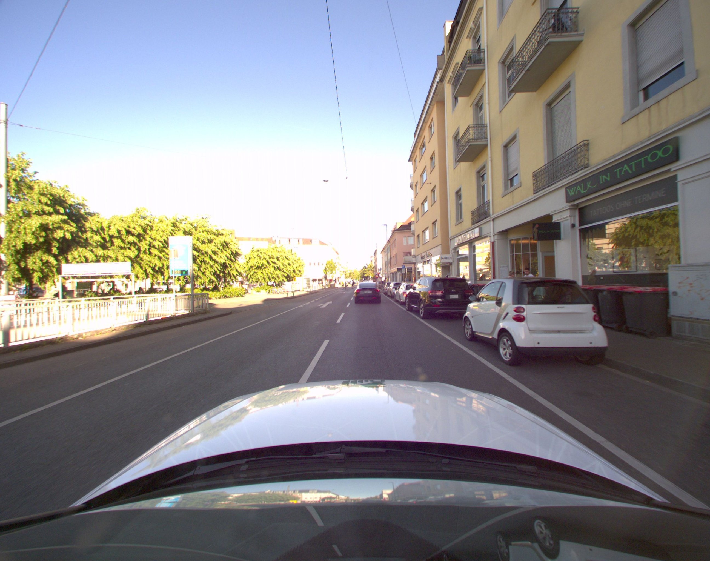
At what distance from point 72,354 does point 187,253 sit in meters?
7.99

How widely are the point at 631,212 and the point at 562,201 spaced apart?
89.0 inches

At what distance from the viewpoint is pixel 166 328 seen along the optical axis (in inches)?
400

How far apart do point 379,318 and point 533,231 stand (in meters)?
6.24

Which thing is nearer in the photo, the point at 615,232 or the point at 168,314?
the point at 615,232

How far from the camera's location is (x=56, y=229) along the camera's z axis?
14282 millimetres

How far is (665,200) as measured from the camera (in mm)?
6139

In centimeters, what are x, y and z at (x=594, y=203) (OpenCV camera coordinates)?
(713, -225, 809)

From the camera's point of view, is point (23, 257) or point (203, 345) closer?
point (203, 345)

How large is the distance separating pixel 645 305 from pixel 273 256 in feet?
119

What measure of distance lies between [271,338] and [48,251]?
54.8 ft

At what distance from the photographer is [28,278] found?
1422cm

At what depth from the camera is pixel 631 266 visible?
26.9 ft

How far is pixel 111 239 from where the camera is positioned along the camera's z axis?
58.0 ft

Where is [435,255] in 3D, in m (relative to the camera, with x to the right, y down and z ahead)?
(7.09, -2.14, 24.79)

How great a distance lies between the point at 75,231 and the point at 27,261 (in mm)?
2501

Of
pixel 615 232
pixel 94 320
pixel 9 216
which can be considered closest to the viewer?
pixel 94 320

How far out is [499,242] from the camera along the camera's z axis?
13411 millimetres

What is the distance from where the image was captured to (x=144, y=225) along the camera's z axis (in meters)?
20.2

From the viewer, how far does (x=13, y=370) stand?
521 centimetres

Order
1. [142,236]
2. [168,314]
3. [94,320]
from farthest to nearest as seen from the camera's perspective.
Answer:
[142,236] → [168,314] → [94,320]

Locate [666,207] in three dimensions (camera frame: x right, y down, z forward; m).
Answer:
(7.05, -1.63, 6.11)

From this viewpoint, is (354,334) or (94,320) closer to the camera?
(354,334)
